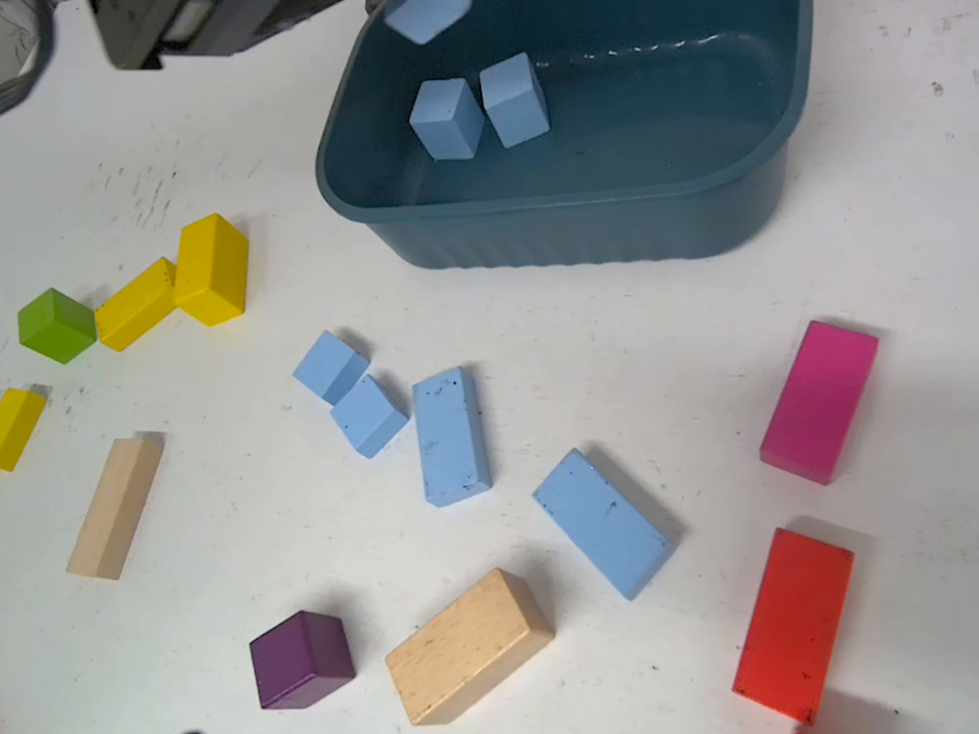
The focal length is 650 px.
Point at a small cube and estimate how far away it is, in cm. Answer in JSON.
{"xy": [330, 366], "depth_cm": 35.4}
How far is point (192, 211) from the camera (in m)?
0.472
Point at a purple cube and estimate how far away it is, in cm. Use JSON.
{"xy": [299, 659], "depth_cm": 27.8}
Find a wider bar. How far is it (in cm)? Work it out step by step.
Location: (600, 525)
Endpoints: (550, 473), (653, 574)
Size in the image = sqrt((653 - 550)^2 + (574 - 473)^2) = 144 px
Real size ≈ 6.1 cm
Distance = focal length * real size / size in the image = 650 * 6.1 / 144 = 27.5 cm
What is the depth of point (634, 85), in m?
0.378
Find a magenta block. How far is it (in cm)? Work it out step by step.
Location: (816, 400)
Endpoints: (792, 473), (846, 329)
Size in the image = sqrt((846 - 792)^2 + (473 - 329)^2) = 154 px
Real size ≈ 6.3 cm
Distance = focal length * real size / size in the image = 650 * 6.3 / 154 = 26.6 cm
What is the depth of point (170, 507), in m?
0.373
